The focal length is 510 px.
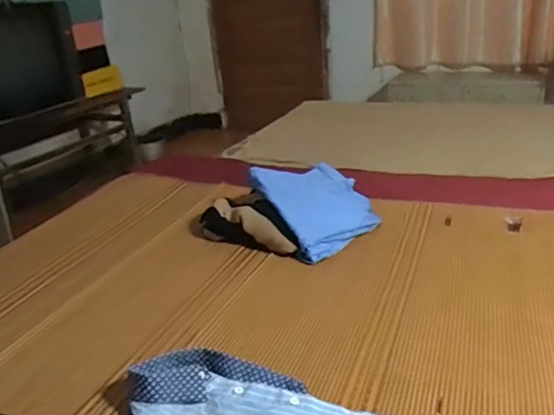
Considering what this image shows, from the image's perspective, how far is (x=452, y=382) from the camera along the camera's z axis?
68.8 cm

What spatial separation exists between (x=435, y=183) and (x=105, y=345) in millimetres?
874

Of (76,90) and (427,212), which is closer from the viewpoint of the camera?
(427,212)

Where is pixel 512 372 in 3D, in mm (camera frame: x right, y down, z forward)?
(332, 233, 695)

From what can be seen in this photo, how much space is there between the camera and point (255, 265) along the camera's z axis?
1.026 metres

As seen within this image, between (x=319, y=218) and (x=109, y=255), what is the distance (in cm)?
43.9

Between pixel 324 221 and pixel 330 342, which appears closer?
pixel 330 342

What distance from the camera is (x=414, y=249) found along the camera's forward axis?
102.7 centimetres

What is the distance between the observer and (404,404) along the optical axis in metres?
0.659

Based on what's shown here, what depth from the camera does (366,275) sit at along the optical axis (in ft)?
3.045

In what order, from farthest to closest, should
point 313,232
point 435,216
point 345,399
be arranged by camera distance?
point 435,216
point 313,232
point 345,399

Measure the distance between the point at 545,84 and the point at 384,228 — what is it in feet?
6.301

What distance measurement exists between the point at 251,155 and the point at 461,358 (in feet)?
3.708

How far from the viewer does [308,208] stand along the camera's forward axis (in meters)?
1.102

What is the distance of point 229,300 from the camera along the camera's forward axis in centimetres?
89.1

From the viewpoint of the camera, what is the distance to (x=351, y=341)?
766 millimetres

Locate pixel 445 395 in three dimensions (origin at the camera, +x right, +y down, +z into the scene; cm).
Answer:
(22.6, 25.2, 66.6)

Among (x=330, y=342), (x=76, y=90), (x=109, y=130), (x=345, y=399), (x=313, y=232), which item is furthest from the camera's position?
(x=109, y=130)

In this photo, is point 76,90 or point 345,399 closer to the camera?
point 345,399

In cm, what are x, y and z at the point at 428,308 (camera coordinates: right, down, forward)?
(25.5, 17.0, 83.7)

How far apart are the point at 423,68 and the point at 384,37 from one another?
0.878 feet

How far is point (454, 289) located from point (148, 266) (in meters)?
0.589

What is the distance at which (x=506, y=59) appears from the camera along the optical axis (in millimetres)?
2475
